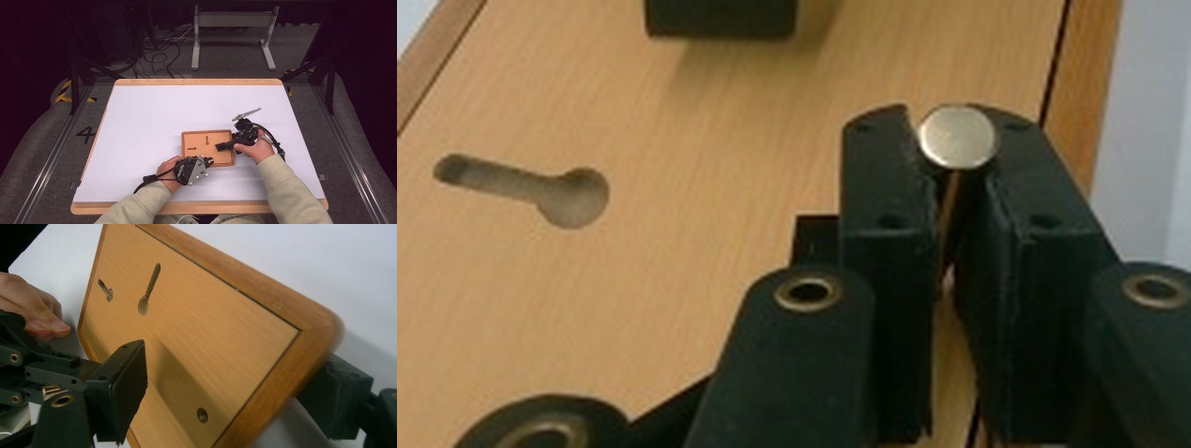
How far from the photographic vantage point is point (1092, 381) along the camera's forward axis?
7.4 centimetres

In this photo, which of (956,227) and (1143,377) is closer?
(1143,377)

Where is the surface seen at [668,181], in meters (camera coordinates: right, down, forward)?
(-0.019, -0.007, 0.123)

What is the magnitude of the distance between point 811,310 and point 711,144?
0.196 feet

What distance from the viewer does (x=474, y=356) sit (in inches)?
4.73

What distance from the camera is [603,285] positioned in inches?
4.47

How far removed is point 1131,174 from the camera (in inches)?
5.43

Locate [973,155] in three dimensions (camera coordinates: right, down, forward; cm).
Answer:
(2.1, -0.8, 9.1)

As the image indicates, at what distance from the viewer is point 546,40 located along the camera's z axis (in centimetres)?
14.4

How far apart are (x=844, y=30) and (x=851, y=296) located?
0.07 m

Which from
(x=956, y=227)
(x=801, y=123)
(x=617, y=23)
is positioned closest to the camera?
(x=956, y=227)

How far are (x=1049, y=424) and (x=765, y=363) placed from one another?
0.123 ft

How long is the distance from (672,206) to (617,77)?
0.03 metres

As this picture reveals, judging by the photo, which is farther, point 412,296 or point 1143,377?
point 412,296

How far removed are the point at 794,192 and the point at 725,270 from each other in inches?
0.61

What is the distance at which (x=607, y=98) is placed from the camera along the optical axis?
137mm

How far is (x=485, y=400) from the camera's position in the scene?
4.38 inches

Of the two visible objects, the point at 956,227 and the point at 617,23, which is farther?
the point at 617,23

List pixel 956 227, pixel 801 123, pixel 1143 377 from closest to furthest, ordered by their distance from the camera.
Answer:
pixel 1143 377
pixel 956 227
pixel 801 123

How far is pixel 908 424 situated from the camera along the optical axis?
84mm

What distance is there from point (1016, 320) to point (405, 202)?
10.2cm

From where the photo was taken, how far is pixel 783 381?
2.45 inches

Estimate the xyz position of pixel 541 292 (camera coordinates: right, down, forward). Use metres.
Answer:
(-0.035, 0.010, 0.115)
